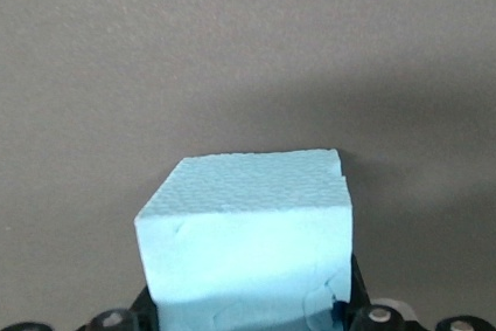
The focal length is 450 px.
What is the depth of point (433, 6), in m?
0.160
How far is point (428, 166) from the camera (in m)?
0.171
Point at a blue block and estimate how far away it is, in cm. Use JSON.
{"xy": [245, 232], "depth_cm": 12.0}
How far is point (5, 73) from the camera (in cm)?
17.3
